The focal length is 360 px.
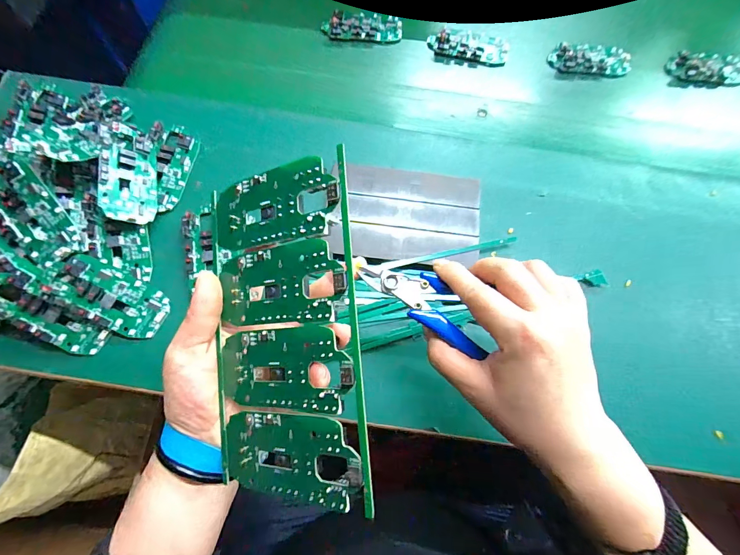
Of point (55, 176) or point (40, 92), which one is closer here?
point (55, 176)

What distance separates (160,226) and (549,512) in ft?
1.300

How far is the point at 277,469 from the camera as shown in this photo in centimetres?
20.4

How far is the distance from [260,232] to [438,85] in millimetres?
324

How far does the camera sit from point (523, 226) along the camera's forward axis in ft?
1.185

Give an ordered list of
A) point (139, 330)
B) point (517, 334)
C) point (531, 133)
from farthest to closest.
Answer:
point (531, 133) → point (139, 330) → point (517, 334)

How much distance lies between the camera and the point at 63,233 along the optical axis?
0.299 metres

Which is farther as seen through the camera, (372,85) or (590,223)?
(372,85)

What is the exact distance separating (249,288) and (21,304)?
0.217 meters

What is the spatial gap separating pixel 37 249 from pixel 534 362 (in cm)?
38.6

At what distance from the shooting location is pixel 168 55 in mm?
418

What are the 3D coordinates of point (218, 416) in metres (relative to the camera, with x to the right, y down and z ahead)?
(-0.097, 0.089, 0.228)

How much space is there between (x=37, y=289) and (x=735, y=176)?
70.2cm

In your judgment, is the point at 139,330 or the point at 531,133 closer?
the point at 139,330

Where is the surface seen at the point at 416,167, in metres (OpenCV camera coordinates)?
(0.047, -0.113, 0.367)

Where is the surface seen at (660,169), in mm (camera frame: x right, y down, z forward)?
(314, -117, 386)

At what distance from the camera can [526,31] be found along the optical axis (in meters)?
0.451

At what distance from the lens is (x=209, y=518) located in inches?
9.44

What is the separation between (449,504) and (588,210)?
1.029 ft

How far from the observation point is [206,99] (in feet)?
1.299

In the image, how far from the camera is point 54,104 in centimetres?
36.0

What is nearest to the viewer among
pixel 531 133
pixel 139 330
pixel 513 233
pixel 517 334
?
pixel 517 334

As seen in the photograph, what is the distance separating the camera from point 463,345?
231 mm
